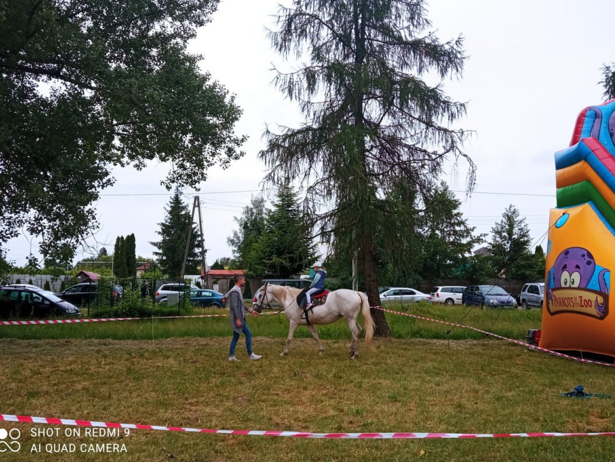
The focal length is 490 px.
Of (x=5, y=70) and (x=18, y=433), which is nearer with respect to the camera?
(x=18, y=433)

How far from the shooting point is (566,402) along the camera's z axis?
694 centimetres

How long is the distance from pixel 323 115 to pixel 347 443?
35.0ft

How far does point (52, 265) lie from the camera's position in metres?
10.6

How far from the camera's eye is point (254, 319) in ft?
56.1

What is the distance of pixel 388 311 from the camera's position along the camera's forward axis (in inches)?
635

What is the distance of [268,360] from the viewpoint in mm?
10214

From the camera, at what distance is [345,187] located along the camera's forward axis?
1287 centimetres

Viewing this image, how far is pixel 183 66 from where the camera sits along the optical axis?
1236 cm

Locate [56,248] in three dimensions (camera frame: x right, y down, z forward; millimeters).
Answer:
(-5665, 388, 11046)

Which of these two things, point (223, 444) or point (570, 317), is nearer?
point (223, 444)

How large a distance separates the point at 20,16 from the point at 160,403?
8.91 m

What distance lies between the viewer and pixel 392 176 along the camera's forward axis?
1407 centimetres

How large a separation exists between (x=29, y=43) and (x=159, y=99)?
300cm

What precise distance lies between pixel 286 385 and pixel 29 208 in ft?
24.5

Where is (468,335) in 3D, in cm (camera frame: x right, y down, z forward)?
(486, 315, 1496)

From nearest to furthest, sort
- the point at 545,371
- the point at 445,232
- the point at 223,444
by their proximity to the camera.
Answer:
the point at 223,444
the point at 545,371
the point at 445,232

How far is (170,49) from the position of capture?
12.4 m

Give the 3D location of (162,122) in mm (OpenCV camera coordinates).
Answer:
(-3348, -2516, 11333)

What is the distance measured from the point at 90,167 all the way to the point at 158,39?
398 cm

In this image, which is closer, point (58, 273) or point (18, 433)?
point (18, 433)

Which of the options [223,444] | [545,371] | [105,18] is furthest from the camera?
[105,18]

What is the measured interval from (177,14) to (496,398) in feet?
36.6
